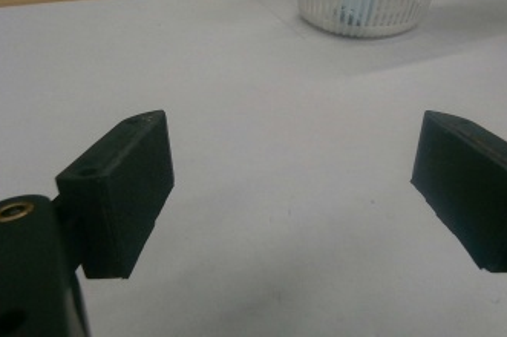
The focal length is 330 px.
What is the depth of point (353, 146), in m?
0.19
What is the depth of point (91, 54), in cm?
24.9
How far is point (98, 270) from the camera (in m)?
0.07
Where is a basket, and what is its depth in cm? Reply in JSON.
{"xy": [366, 3], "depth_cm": 27.1}
